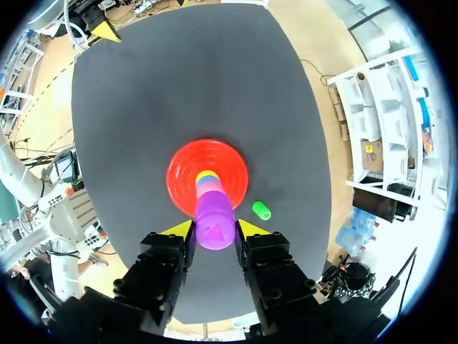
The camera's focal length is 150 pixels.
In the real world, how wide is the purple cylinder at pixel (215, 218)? About 1.1 in, judging by the image.
